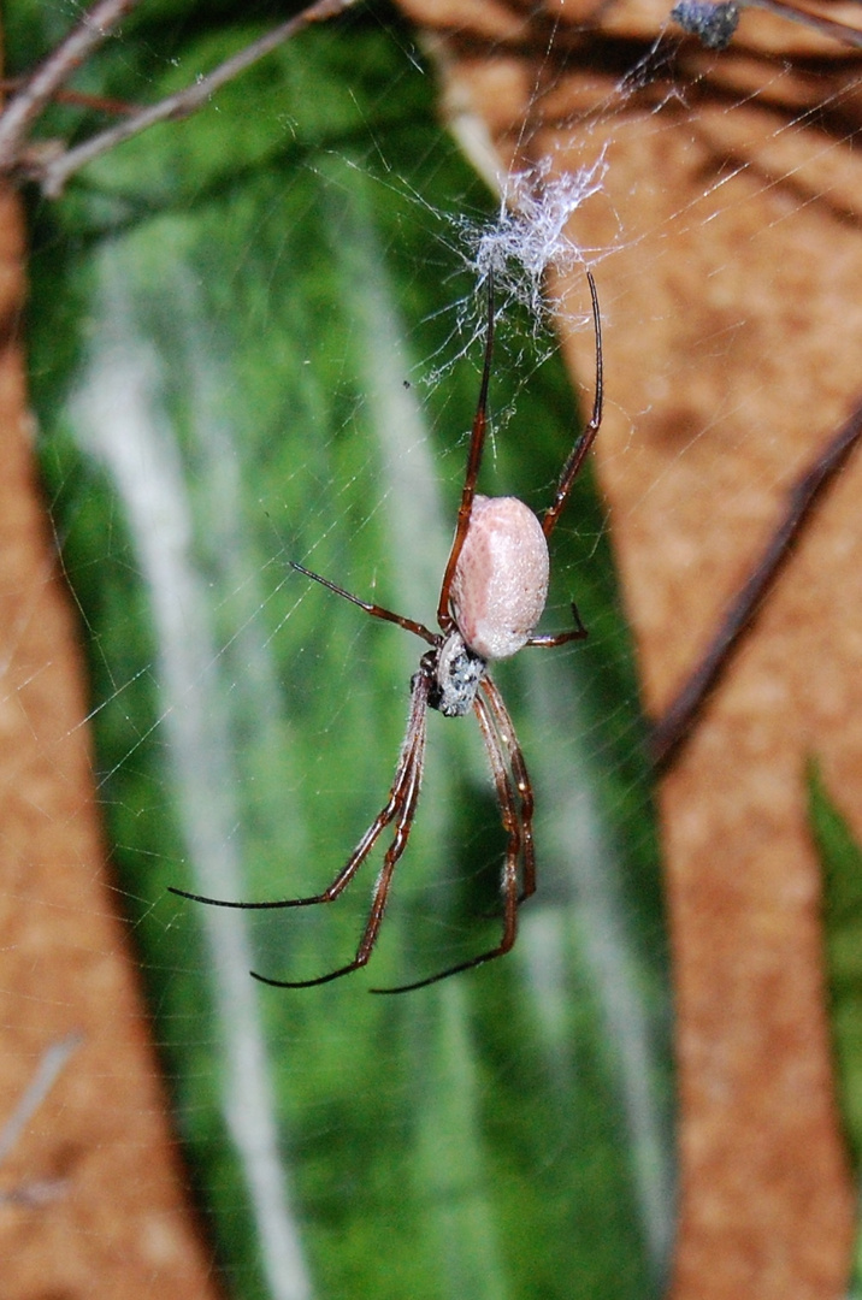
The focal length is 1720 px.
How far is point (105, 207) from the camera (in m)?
0.188
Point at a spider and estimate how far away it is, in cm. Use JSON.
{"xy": [461, 677], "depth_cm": 21.5}
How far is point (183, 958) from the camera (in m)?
0.187
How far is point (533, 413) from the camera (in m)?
0.207
